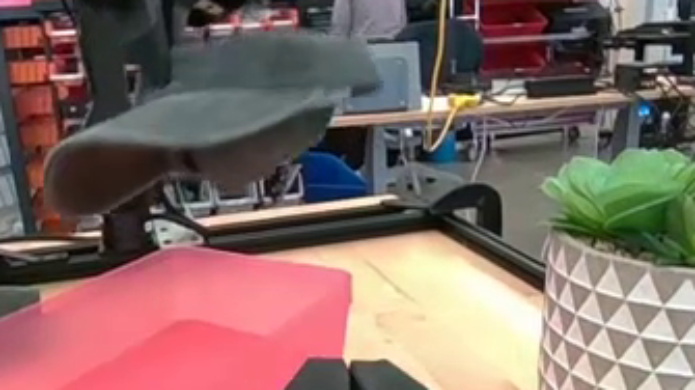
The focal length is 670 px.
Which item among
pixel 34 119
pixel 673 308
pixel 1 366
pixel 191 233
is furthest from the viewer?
pixel 34 119

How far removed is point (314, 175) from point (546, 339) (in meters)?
2.277

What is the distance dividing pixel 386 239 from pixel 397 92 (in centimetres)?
164.1

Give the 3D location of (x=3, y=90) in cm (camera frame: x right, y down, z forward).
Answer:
(-137.3, -41.8, 261.0)

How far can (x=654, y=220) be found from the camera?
13.87 inches

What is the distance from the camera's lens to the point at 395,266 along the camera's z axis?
0.713 m

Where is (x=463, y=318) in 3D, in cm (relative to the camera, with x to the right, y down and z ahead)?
(9.7, 10.6, 58.0)

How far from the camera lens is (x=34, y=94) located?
269.8cm

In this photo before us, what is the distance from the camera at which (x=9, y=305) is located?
0.528 m

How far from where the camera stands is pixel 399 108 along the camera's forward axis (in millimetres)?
2402

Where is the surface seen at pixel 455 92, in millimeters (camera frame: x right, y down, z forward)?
(394, -378, 2636)

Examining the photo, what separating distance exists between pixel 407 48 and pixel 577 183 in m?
2.045

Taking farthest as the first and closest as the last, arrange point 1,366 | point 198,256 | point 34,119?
1. point 34,119
2. point 198,256
3. point 1,366

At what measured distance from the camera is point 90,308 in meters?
0.497

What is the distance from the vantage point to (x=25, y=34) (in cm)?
264.0

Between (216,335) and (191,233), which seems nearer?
(216,335)

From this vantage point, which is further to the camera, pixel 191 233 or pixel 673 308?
pixel 191 233

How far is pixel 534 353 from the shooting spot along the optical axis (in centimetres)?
51.4

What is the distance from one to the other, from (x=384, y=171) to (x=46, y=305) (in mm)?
2401

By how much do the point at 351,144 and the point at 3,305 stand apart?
2.446 metres

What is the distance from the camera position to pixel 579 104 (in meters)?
2.656

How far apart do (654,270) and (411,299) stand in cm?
31.0
